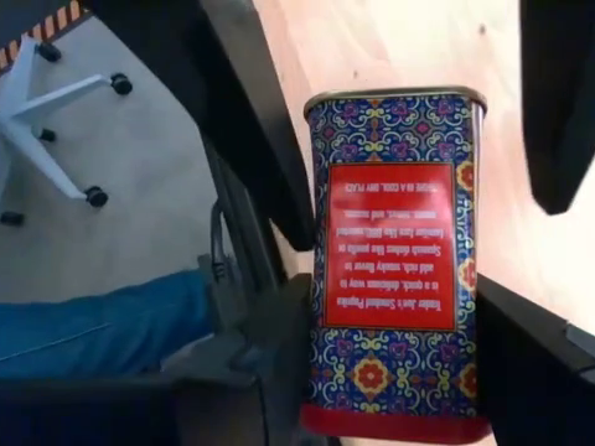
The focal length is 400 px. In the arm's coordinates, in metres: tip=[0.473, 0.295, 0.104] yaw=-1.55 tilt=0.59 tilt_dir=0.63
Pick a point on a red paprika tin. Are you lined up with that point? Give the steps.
Red paprika tin: at (396, 136)
Going straight down, the gripper lands at: (384, 293)
Offset right in the image ~ 0.008 m
Offset up in the image ~ 0.038 m
Image right, in the arm's axes = (cos(yaw), sin(yaw)) = (cos(-1.55), sin(-1.55)) = (0.021, -1.000)
Image up, in the arm's axes = (-sin(yaw), cos(yaw)) = (1.000, 0.021)
Move = offset right * image right + offset up * image up = 0.008 * (0.021, -1.000) + 0.038 * (1.000, 0.021) = (0.038, -0.007) m
New position = tip + move = (0.473, 0.295) + (0.038, -0.007) = (0.511, 0.288) m
Distance to move = sqrt(0.038**2 + (-0.007)**2) = 0.039 m
Lined up (within 0.02 m)? 0.039 >= 0.02, so no
